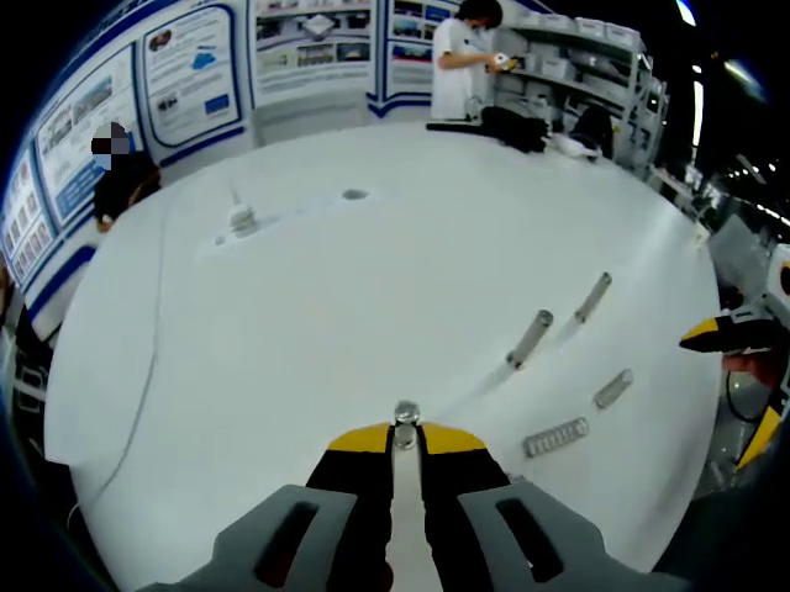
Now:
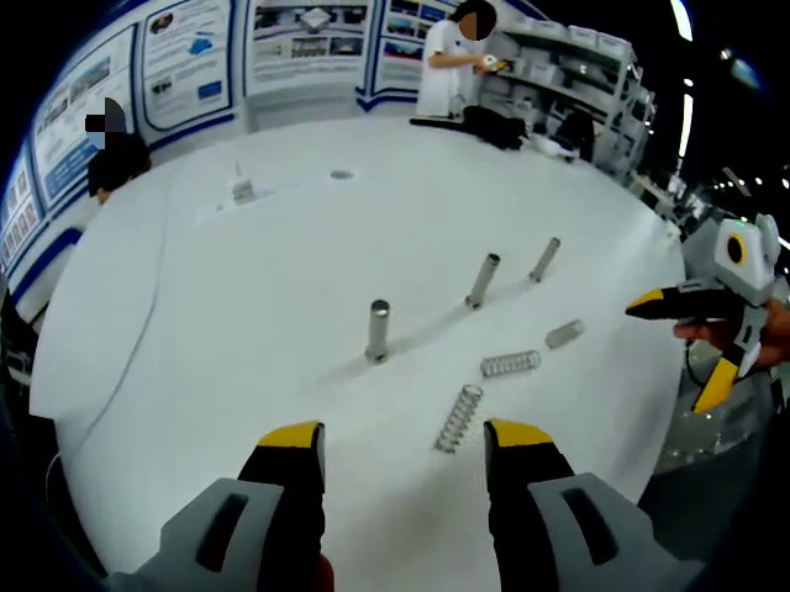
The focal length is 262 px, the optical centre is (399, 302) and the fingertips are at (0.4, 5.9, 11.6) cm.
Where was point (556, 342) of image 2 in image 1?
[605, 400]
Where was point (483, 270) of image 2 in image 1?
[531, 330]
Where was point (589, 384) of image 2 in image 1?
[635, 442]
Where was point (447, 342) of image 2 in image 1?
[485, 416]
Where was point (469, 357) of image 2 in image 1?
[510, 434]
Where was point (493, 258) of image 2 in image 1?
[544, 317]
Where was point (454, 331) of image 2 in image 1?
[493, 397]
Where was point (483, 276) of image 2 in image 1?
[530, 336]
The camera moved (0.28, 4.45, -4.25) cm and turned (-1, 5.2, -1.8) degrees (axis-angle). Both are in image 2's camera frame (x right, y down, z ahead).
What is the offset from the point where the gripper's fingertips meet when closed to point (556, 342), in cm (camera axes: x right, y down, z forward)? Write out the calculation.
In image 1: (605, 400)
Lens distortion: too large to triangulate
Depth by eye ≈ 21.4 cm
Right of the camera ≈ 14.8 cm
Down from the camera ≈ 3.8 cm
From the fingertips = (right, down, depth) − fingertips = (14.8, 3.8, 21.4) − (0.4, 5.9, 11.6) = (14.4, -2.1, 9.8) cm
Between the fingers? no
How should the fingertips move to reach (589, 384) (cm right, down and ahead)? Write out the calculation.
In image 1: (635, 442)
Lens distortion: too large to triangulate
Depth by eye ≈ 19.1 cm
Right of the camera ≈ 17.9 cm
Down from the camera ≈ 7.7 cm
From the fingertips = (right, down, depth) − fingertips = (17.9, 7.7, 19.1) − (0.4, 5.9, 11.6) = (17.5, 1.8, 7.5) cm
Between the fingers? no
